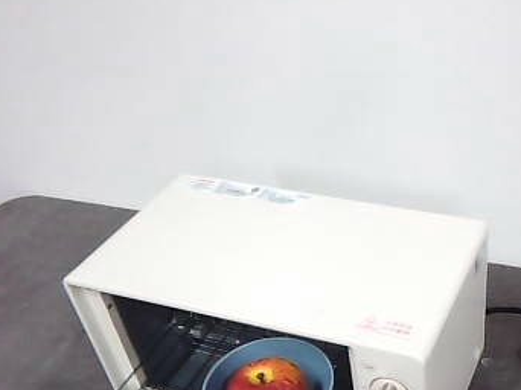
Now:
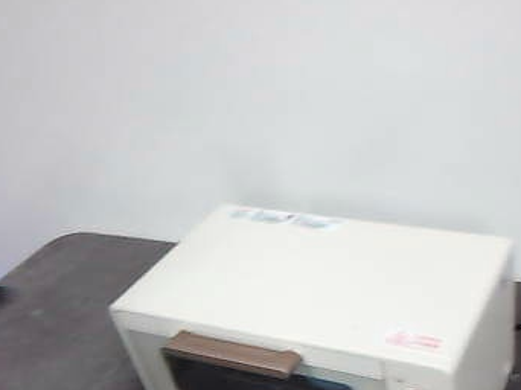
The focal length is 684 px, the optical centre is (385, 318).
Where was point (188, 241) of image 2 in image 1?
[148, 211]
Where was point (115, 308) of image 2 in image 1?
[69, 280]
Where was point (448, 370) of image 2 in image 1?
[420, 358]
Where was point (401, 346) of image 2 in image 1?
[372, 331]
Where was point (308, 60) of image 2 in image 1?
[280, 23]
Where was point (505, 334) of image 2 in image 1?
[477, 320]
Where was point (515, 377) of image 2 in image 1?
[485, 361]
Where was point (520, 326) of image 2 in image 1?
[491, 310]
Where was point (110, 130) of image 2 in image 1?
[67, 89]
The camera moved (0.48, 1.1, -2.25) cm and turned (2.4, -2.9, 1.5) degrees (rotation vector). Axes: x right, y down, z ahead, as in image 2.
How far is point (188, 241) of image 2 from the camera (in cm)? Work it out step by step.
Same point in image 1: (148, 211)
Lens distortion: small
Without the rotation = (148, 211) rotated by (-2.4, 2.9, -1.5) degrees = (185, 247)
Disparity in y = 247 - 241 = 6 px, too small to triangulate
Depth ~ 76.3 cm
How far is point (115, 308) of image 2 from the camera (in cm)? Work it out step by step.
Same point in image 1: (69, 280)
Lens distortion: small
Without the rotation = (69, 280) rotated by (-2.4, 2.9, -1.5) degrees = (110, 317)
Disparity in y = 317 - 308 = 9 px, too small to triangulate
Depth ~ 68.3 cm
